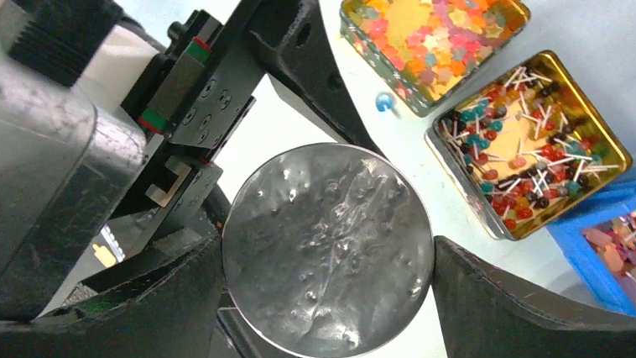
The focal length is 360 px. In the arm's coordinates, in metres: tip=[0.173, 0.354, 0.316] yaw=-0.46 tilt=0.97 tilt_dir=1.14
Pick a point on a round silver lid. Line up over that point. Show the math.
Round silver lid: pixel (328, 239)
Where the gripper would land: (325, 245)
Offset right in the image ~ 0.002 m
Offset up in the image ~ 0.003 m
Image right, in the arm's axes = (cos(yaw), sin(yaw)) = (cos(-0.46), sin(-0.46)) = (0.896, -0.444)
Image up, in the arm's axes = (-sin(yaw), cos(yaw)) = (0.444, 0.896)
Move = offset right * image right + offset up * image up = 0.002 * (0.896, -0.444) + 0.003 * (0.444, 0.896) = (0.003, 0.002) m
New position = tip + move = (0.173, 0.354) + (0.003, 0.002) = (0.176, 0.356) m
Distance to move = sqrt(0.003**2 + 0.002**2) = 0.004 m
Lined up before moving (within 0.02 m)? 0.004 < 0.02, so yes
